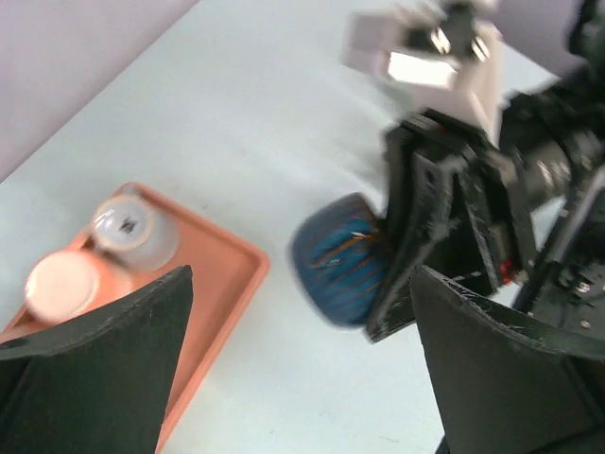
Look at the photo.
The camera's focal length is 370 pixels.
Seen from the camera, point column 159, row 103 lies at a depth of 57.2 cm.
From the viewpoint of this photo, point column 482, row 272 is 21.4 cm away.
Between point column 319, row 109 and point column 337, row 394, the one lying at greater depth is point column 319, row 109.
